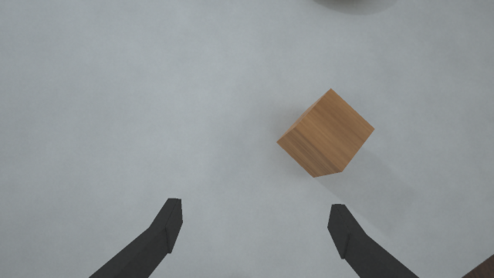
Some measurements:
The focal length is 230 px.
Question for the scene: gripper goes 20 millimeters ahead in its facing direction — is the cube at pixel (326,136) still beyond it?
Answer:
Yep.
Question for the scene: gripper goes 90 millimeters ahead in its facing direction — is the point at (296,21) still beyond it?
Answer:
Yep.
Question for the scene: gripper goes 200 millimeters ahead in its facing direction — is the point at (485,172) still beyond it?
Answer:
Nope.
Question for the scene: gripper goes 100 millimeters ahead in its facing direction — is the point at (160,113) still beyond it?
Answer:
Nope.
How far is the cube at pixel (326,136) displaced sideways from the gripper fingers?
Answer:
Right: 6.0 centimeters.
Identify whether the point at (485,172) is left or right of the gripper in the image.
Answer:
Right.
